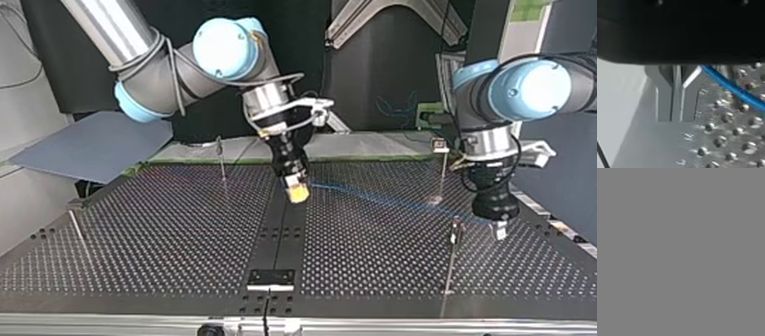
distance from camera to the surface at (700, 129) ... 282 mm
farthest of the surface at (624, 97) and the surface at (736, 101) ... the surface at (624, 97)
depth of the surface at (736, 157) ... 263 mm
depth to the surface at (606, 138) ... 1074 mm
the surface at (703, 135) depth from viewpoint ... 278 mm
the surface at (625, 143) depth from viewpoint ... 288 mm
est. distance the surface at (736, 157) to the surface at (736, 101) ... 45 mm
